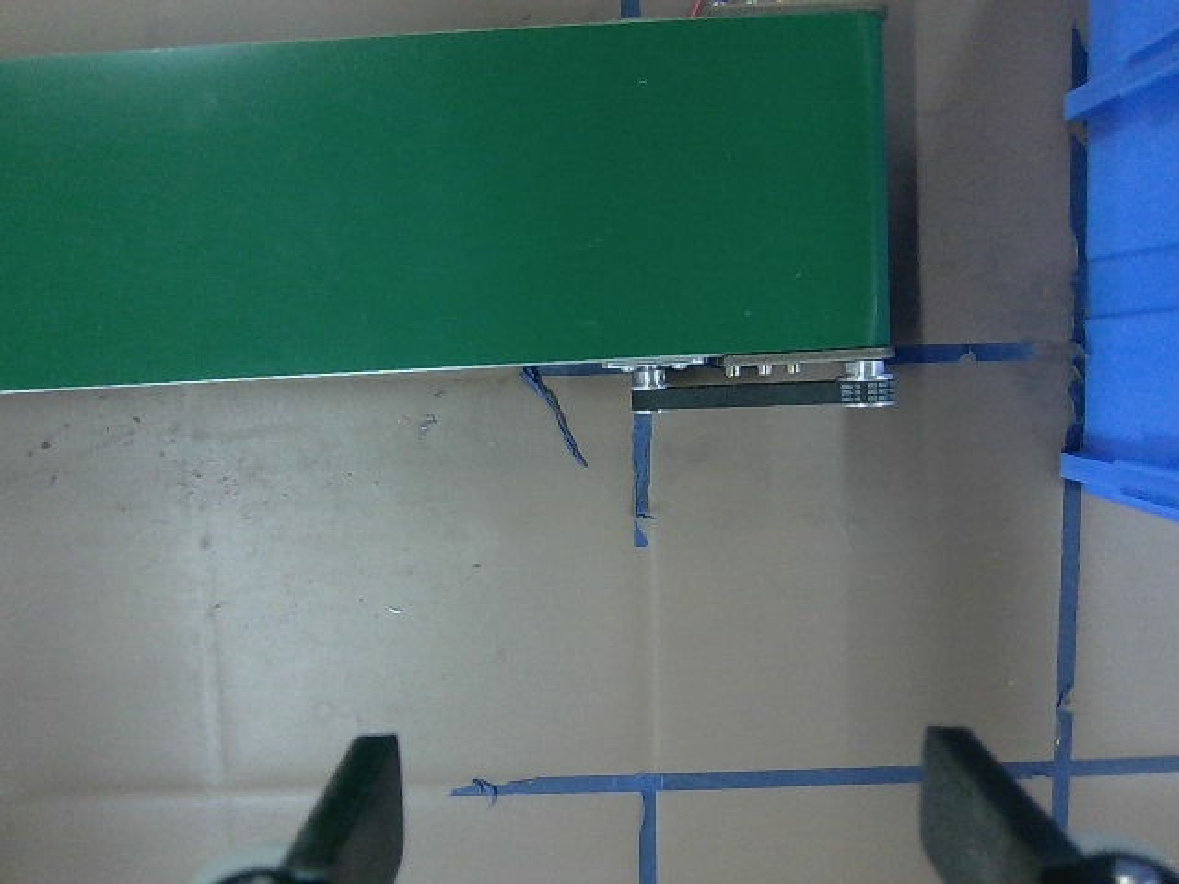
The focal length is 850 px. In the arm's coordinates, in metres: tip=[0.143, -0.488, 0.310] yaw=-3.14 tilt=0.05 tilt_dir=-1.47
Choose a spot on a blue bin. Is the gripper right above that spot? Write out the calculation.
Blue bin: pixel (1128, 102)
Spot straight below the gripper: (620, 525)
Gap right in the picture ≈ 0.240 m
Gap up in the picture ≈ 0.207 m
Picture right, in the arm's axes = (cos(yaw), sin(yaw)) = (cos(-3.14), sin(-3.14)) = (-1.000, -0.002)
Picture up, in the arm's axes = (-sin(yaw), cos(yaw)) = (0.002, -1.000)
Move = gap right × picture right + gap up × picture up = 0.240 × (-1.000, -0.002) + 0.207 × (0.002, -1.000) = (-0.240, -0.207) m
Goal = tip + move = (0.143, -0.488) + (-0.240, -0.207) = (-0.097, -0.695) m
Distance to move = √((-0.240)² + (-0.207)²) = 0.317 m
Lined up (within 0.02 m)? 0.317 ≥ 0.02, so no
